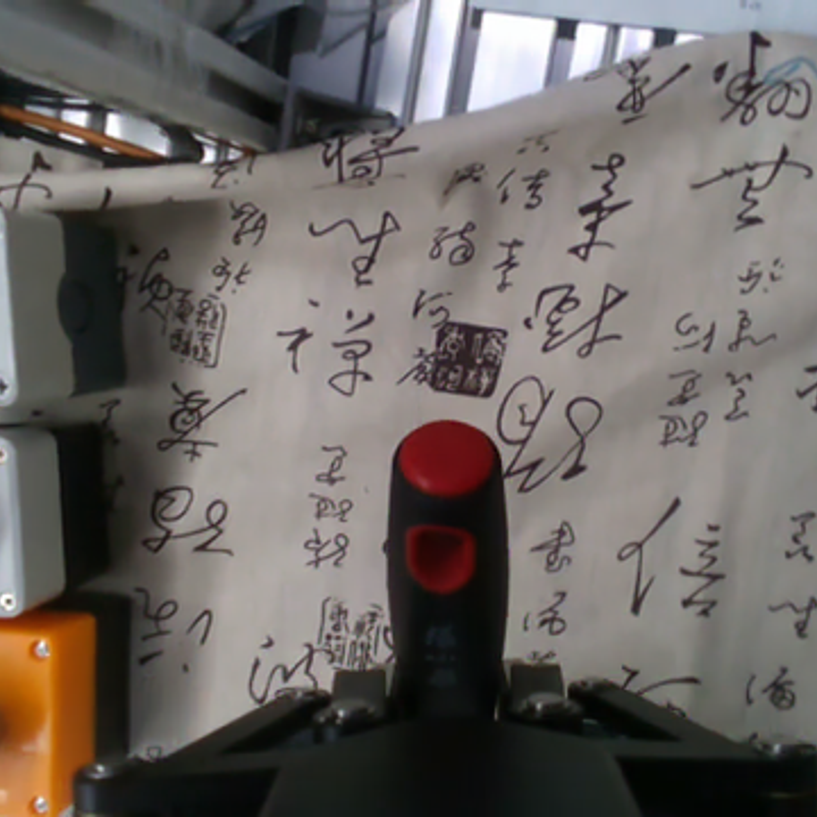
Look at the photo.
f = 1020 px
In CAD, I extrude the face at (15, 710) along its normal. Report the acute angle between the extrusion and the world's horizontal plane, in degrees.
87
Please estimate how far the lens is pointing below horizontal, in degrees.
76
